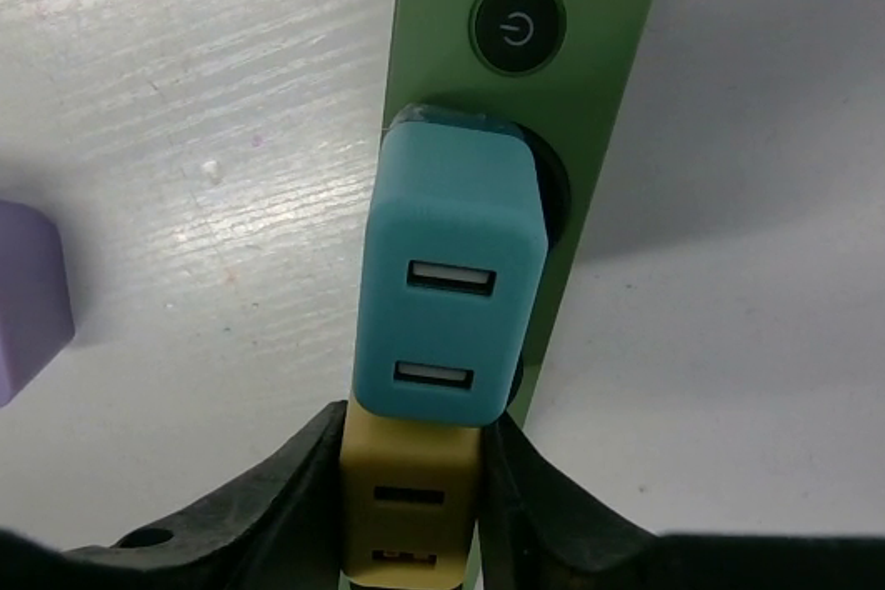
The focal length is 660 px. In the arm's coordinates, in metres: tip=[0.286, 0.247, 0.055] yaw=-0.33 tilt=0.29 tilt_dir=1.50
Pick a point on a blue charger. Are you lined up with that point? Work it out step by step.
Blue charger: at (454, 240)
Spot straight below the gripper: (432, 308)
Offset right in the image ≈ 0.011 m
Offset up in the image ≈ 0.055 m
Image right, in the arm's axes = (cos(yaw), sin(yaw)) = (cos(-0.33), sin(-0.33)) = (0.946, -0.324)
Image up, in the arm's axes = (-sin(yaw), cos(yaw)) = (0.324, 0.946)
Move = offset right * image right + offset up * image up = 0.011 * (0.946, -0.324) + 0.055 * (0.324, 0.946) = (0.028, 0.048) m
Goal = tip + move = (0.286, 0.247) + (0.028, 0.048) = (0.314, 0.295) m
Distance to move = sqrt(0.028^2 + 0.048^2) = 0.056 m
Lined up (within 0.02 m)? 0.056 >= 0.02, so no
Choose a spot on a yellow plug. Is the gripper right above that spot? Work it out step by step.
Yellow plug: at (399, 465)
Spot straight below the gripper: (432, 308)
Offset right in the image ≈ 0.003 m
Offset up in the image ≈ 0.022 m, after correcting for the viewing angle (in raw pixels, the point is below the landing spot)
Image right, in the arm's axes = (cos(yaw), sin(yaw)) = (cos(-0.33), sin(-0.33)) = (0.946, -0.324)
Image up, in the arm's axes = (-sin(yaw), cos(yaw)) = (0.324, 0.946)
Move = offset right * image right + offset up * image up = 0.003 * (0.946, -0.324) + 0.022 * (0.324, 0.946) = (0.010, 0.020) m
Goal = tip + move = (0.286, 0.247) + (0.010, 0.020) = (0.296, 0.267) m
Distance to move = sqrt(0.010^2 + 0.020^2) = 0.022 m
Lined up (within 0.02 m)? 0.022 >= 0.02, so no
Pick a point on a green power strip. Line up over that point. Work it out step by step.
Green power strip: at (517, 29)
Spot straight below the gripper: (432, 308)
Offset right in the image ≈ 0.019 m
Offset up in the image ≈ 0.078 m
Image right, in the arm's axes = (cos(yaw), sin(yaw)) = (cos(-0.33), sin(-0.33)) = (0.946, -0.324)
Image up, in the arm's axes = (-sin(yaw), cos(yaw)) = (0.324, 0.946)
Move = offset right * image right + offset up * image up = 0.019 * (0.946, -0.324) + 0.078 * (0.324, 0.946) = (0.043, 0.068) m
Goal = tip + move = (0.286, 0.247) + (0.043, 0.068) = (0.329, 0.315) m
Distance to move = sqrt(0.043^2 + 0.068^2) = 0.080 m
Lined up already (within 0.02 m)? 0.080 >= 0.02, so no
